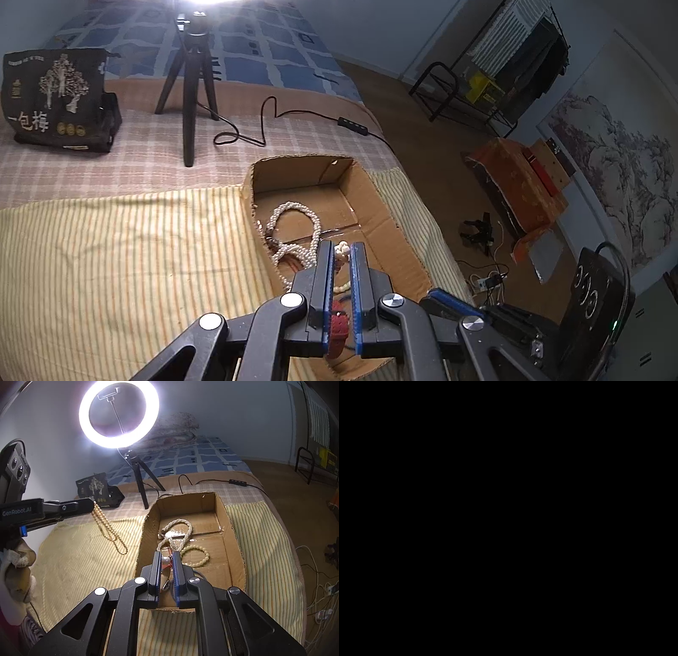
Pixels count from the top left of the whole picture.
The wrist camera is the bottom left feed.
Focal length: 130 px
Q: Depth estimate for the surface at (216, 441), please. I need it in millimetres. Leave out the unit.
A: 1040
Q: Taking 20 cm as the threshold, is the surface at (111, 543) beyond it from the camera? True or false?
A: True.
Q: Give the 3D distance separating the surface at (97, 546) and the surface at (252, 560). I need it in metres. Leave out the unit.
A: 0.416
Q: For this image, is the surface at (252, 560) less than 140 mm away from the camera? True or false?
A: False.
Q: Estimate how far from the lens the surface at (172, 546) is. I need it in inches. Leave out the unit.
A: 11.5
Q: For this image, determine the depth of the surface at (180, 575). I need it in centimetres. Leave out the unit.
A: 8.6
